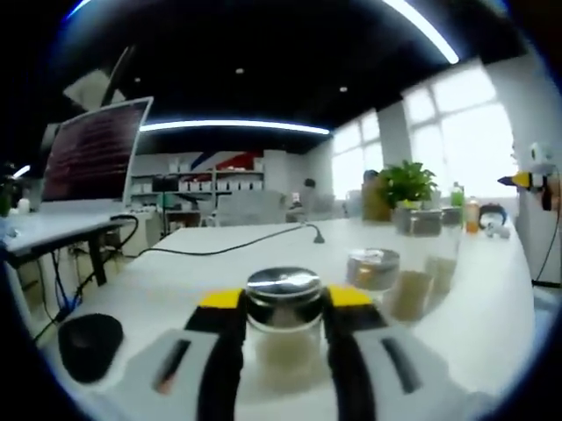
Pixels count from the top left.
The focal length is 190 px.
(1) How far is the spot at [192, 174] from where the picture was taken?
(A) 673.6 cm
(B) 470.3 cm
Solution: B
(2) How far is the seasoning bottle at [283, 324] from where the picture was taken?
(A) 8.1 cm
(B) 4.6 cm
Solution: A
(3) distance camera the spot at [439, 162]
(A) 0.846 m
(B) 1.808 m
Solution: B
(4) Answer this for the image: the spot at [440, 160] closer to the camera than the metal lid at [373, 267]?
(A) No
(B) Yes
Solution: A
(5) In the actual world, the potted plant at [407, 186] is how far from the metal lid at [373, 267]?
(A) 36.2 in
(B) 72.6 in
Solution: A
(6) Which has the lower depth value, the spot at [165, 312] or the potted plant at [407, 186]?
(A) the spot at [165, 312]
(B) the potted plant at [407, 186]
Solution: A
